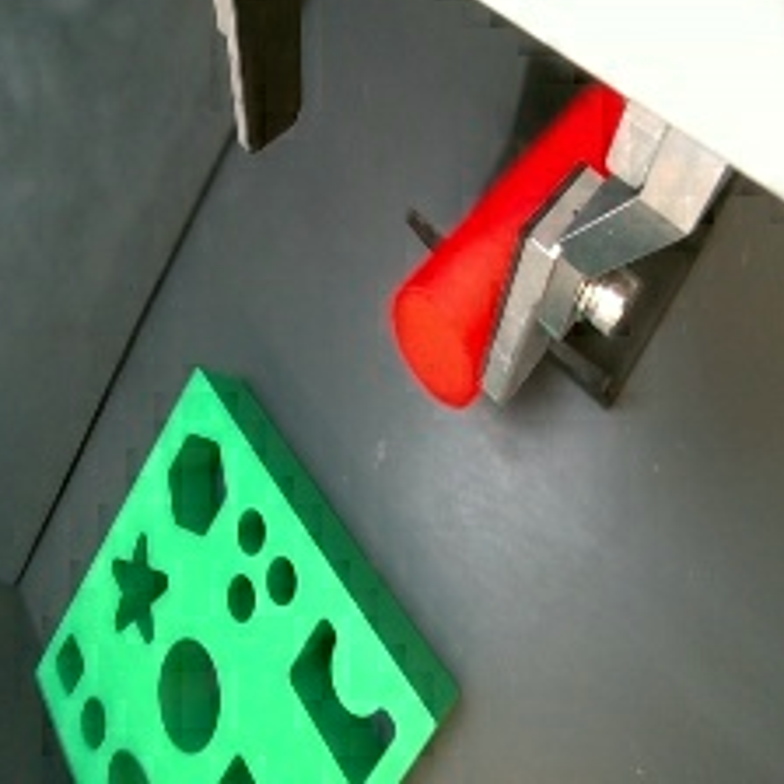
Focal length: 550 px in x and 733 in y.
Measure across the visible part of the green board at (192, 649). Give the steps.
Physical size ≈ 24.4 cm
Edge pixels: (65, 740), (348, 540)
Apparent size = √((348 − 65)² + (740 − 540)²) = 347 px
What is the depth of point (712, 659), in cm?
27.3
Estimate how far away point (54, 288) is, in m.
0.459
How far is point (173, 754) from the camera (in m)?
0.354
